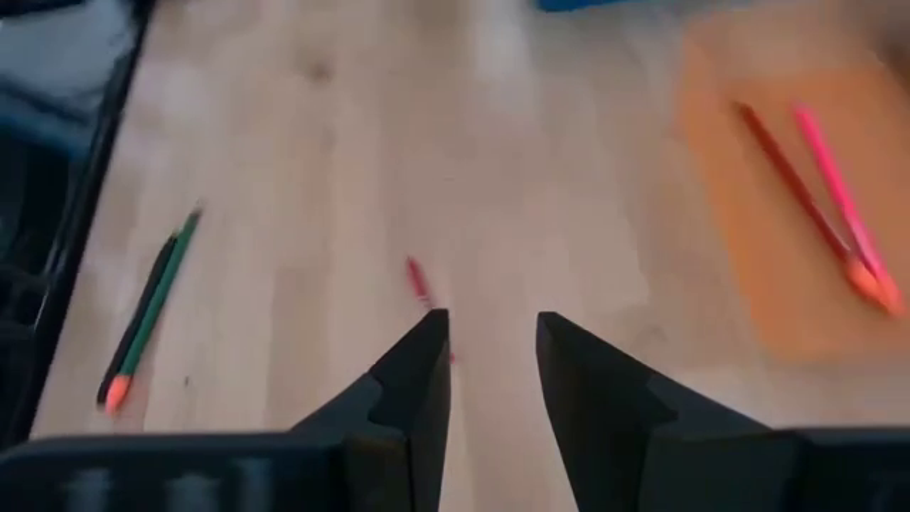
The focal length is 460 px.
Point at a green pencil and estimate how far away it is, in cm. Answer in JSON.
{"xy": [121, 381], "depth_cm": 34.5}
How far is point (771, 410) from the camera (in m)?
0.28
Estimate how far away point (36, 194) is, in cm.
44.8
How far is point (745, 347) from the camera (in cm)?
30.0
